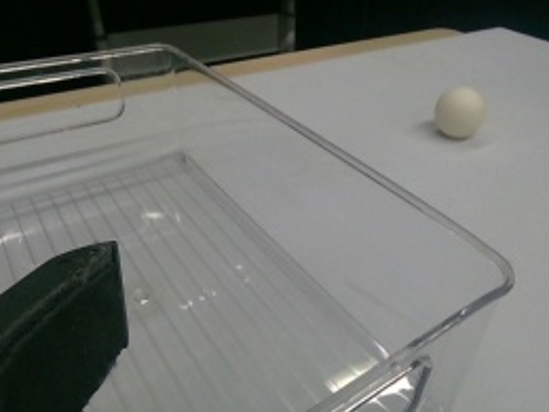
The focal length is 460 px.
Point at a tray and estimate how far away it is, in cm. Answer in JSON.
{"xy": [307, 282], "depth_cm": 24.3}
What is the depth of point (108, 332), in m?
0.081
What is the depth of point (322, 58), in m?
0.604
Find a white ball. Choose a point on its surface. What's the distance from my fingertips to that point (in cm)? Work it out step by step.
Where the fingertips would meet: at (347, 258), depth ≈ 11.4 cm
White ball: at (459, 106), depth ≈ 36.3 cm
Forward = object depth - fingertip depth = 36.3 - 11.4 = 24.9 cm
Right of the fingertips ≈ 11.0 cm
Down from the fingertips ≈ -10.4 cm
Straight-line distance = sqrt(forward^2 + right^2 + down^2) = sqrt(24.9^2 + 11.0^2 + (-10.4)^2) = 29.1 cm
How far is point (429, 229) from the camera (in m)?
0.162
